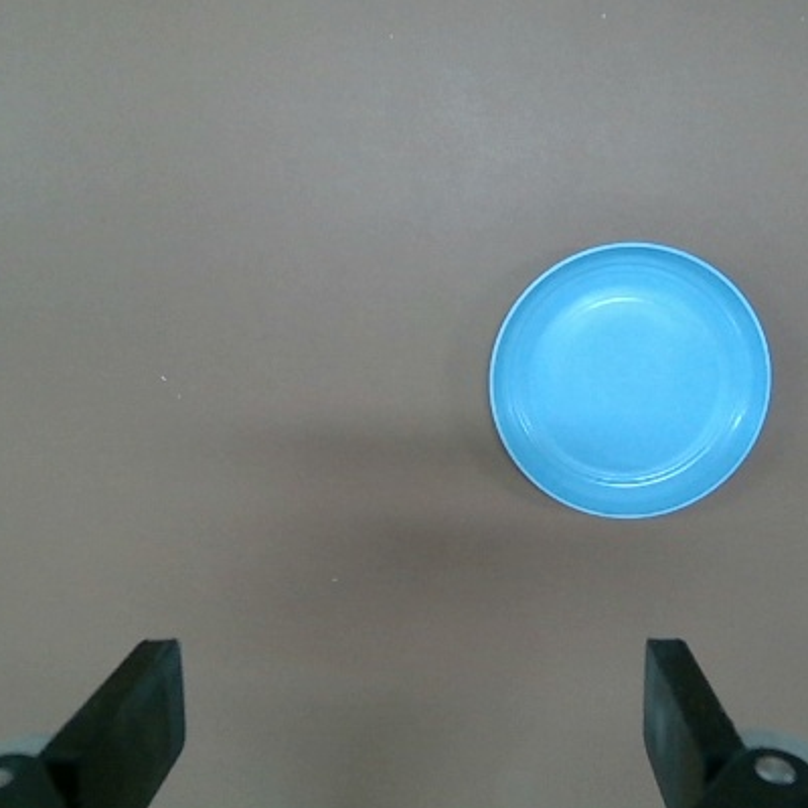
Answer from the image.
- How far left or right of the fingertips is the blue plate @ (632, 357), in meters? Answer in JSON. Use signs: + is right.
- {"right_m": 0.130}
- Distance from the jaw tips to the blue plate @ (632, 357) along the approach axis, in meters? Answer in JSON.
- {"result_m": 0.406}
